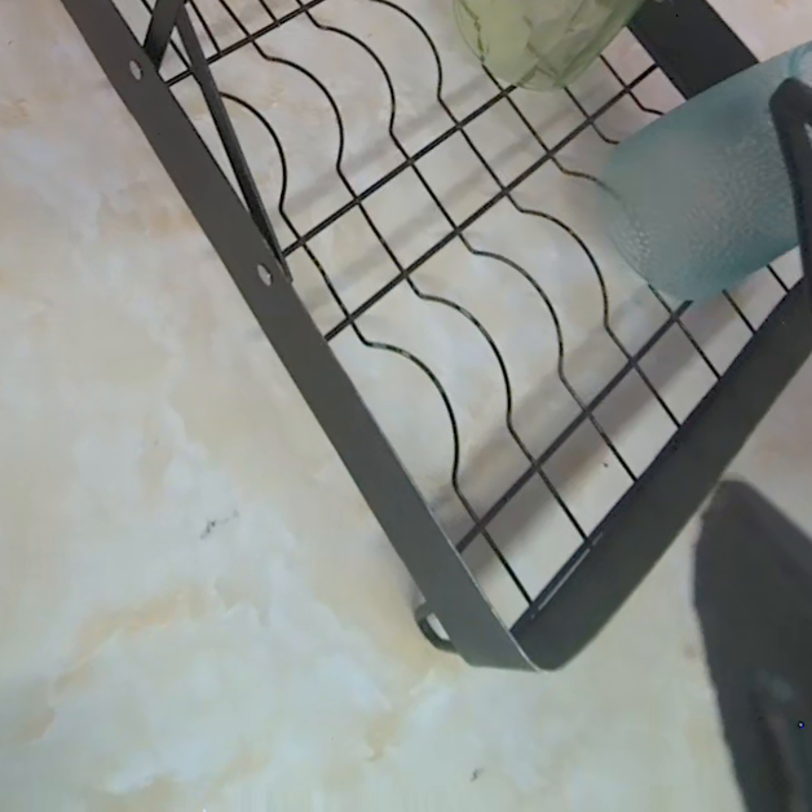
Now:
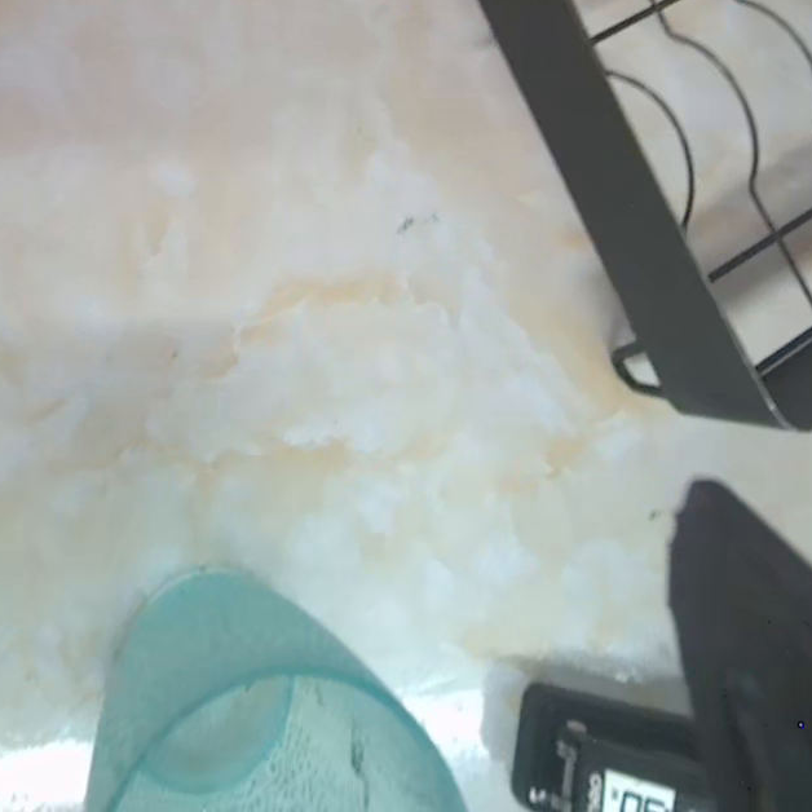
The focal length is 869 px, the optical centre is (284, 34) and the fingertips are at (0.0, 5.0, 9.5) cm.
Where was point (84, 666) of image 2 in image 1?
out of view
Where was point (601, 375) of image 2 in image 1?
[409, 637]
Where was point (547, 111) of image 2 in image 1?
[312, 397]
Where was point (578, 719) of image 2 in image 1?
out of view
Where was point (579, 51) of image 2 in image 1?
[318, 346]
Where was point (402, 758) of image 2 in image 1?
out of view
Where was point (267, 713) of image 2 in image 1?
out of view
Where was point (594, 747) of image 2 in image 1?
out of view
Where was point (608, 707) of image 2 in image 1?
out of view
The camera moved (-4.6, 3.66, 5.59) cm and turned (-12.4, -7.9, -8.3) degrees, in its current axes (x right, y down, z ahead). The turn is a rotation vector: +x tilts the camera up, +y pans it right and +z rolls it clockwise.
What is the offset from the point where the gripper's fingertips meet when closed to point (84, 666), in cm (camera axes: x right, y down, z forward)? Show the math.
Match in image 1: out of view, so can't triangulate
Estimated depth: about 26.3 cm
Right of the camera: about -6.0 cm
Down from the camera: about 18.0 cm
Offset = (right, down, depth) - fingertips = (-6.0, 18.0, 26.3) - (0.0, 5.0, 9.5) = (-6.0, 13.0, 16.8) cm
Between the fingers? no
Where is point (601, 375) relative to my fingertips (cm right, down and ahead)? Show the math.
Match in image 1: (409, 637)
Lens distortion: small
With the camera's turn undone = (409, 637) rotated by (12.4, 7.9, 8.3) degrees = (444, 419)
Disparity in x = 444 - 601 = -157 px
Pixels from centre = 444 - 284 = 160 px
Depth = (focal length * move right - pixels from centre * move ahead) / disparity = (869 * (-4.6) - 160 * 5.59) / (-157) = (-3997.4 - 894.4) / (-157) = -4891.8 / (-157) = 31.2 cm
Right of the camera: about 11.4 cm
Down from the camera: about 11.5 cm
Offset = (right, down, depth) - fingertips = (11.4, 11.5, 31.2) - (0.0, 5.0, 9.5) = (11.4, 6.5, 21.7) cm
Between the fingers? no
